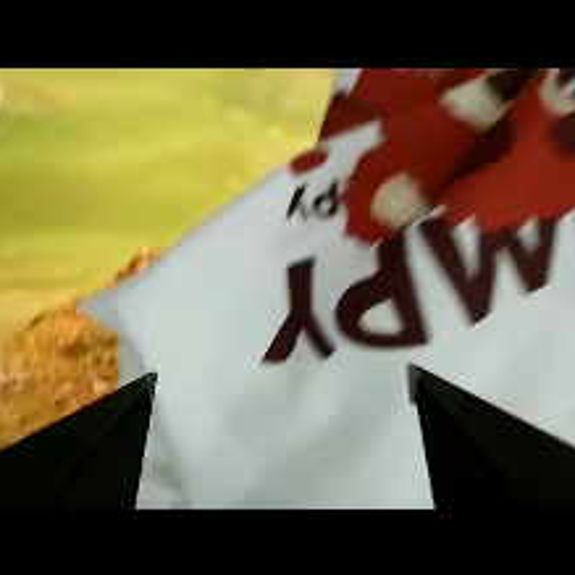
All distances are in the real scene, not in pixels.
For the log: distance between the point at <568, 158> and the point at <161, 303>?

20.7 centimetres.

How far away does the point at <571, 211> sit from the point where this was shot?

31.2 centimetres.

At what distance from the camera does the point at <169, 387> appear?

31.2 centimetres.

